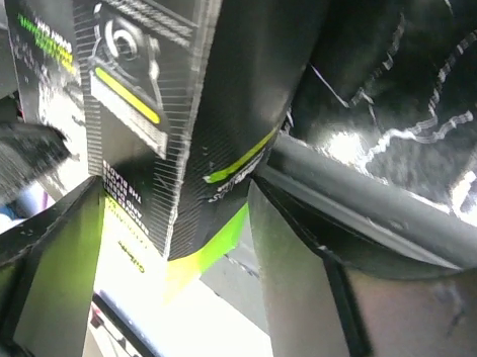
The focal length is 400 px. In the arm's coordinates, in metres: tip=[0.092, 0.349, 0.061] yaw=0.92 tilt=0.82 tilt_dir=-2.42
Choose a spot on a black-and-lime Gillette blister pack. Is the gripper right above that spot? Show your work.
Black-and-lime Gillette blister pack: at (167, 5)
Going straight down, the gripper lands at: (176, 183)
Gap right in the picture ≈ 0.013 m (measured parallel to the ground, though from here the point appears left of the landing spot)
Gap up in the picture ≈ 0.078 m
Picture right, in the arm's axes = (cos(yaw), sin(yaw)) = (cos(0.92), sin(0.92)) = (0.606, 0.796)
Picture up, in the arm's axes = (-sin(yaw), cos(yaw)) = (-0.796, 0.606)
Move = gap right · picture right + gap up · picture up = 0.013 · (0.606, 0.796) + 0.078 · (-0.796, 0.606) = (-0.054, 0.058) m
New position = tip + move = (0.092, 0.349) + (-0.054, 0.058) = (0.038, 0.407) m
Distance to move = √((-0.054)² + 0.058²) = 0.079 m
Lined up (within 0.02 m)? 0.079 ≥ 0.02, so no
